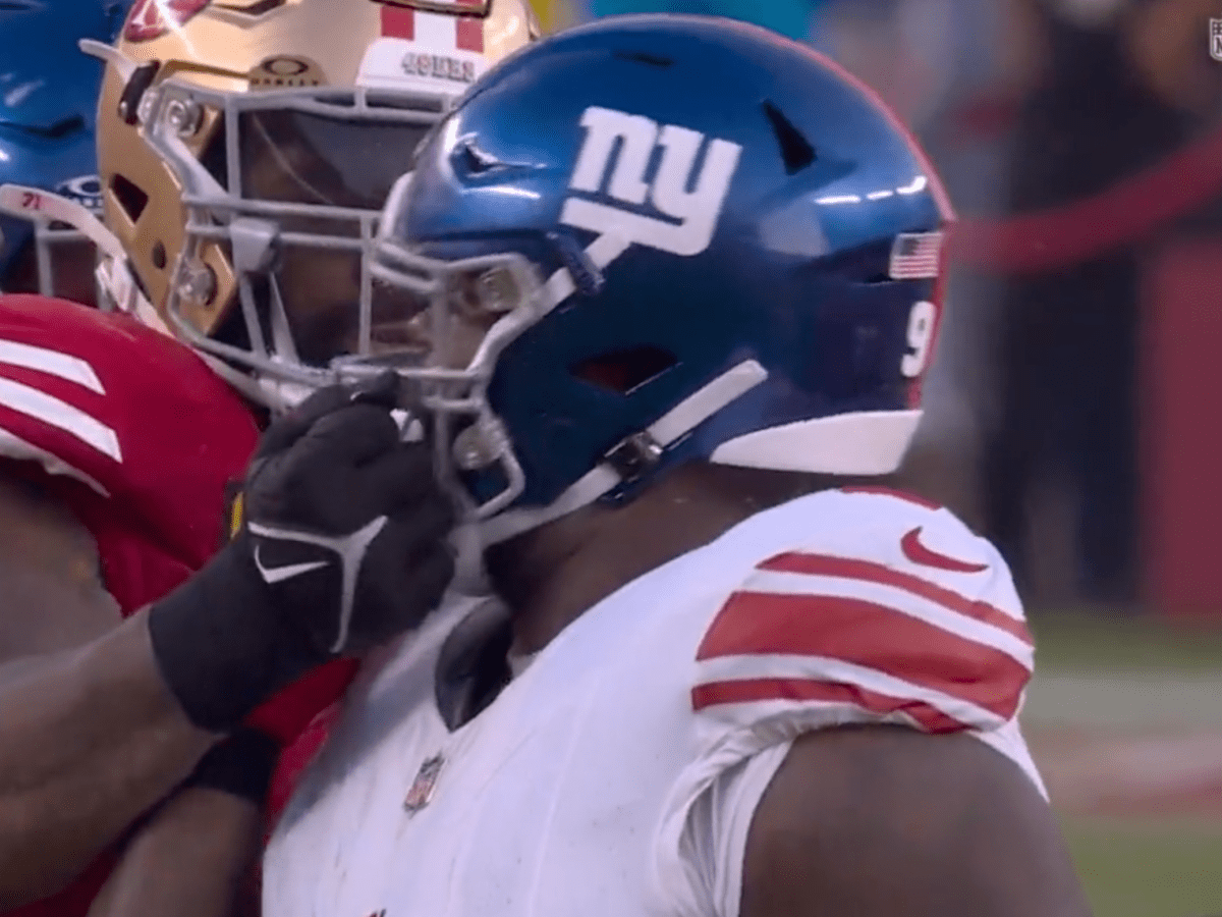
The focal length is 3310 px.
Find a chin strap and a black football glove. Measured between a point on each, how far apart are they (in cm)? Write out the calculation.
Chin strap: at (629, 452), depth ≈ 180.4 cm
Black football glove: at (311, 556), depth ≈ 183.4 cm
Difference in the image plane ≈ 18.6 cm
Depth difference = 183.4 − 180.4 = 3.0 cm
Straight-line distance = √(difference in the image plane² + depth difference²) = √(18.6² + 3.0²) = 18.8 cm
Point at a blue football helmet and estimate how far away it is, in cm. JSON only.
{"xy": [664, 269], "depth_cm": 179.1}
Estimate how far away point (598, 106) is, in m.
1.805
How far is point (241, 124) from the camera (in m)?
2.259
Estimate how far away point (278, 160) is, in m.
2.242
